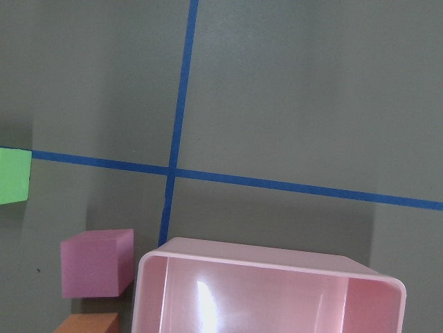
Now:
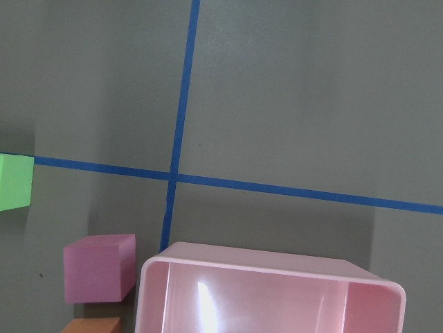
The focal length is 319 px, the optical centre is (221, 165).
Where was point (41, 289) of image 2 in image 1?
[38, 284]
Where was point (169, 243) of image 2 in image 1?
[168, 238]
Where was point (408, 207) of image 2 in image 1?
[409, 203]
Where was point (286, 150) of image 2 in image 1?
[286, 145]
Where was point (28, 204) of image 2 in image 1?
[25, 198]
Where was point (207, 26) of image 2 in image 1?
[206, 19]
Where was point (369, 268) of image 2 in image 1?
[369, 264]
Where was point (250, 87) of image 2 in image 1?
[250, 81]
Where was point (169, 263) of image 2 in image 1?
[167, 258]
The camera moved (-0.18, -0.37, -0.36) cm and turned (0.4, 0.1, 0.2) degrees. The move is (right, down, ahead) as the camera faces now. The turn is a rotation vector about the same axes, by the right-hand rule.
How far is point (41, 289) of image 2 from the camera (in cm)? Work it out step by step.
Match in image 1: (38, 284)
Lens distortion: small
Without the rotation = (38, 284) rotated by (-0.4, -0.1, -0.2) degrees = (37, 287)
Parallax in x = 37 - 41 = -4 px, too small to triangulate
Depth ~ 40.1 cm
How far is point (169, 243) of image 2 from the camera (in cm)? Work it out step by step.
Match in image 1: (168, 238)
Lens distortion: small
Without the rotation = (168, 238) rotated by (-0.4, -0.1, -0.2) degrees = (168, 241)
Parallax in y = 241 - 243 = -2 px, too small to triangulate
Depth ~ 40.1 cm
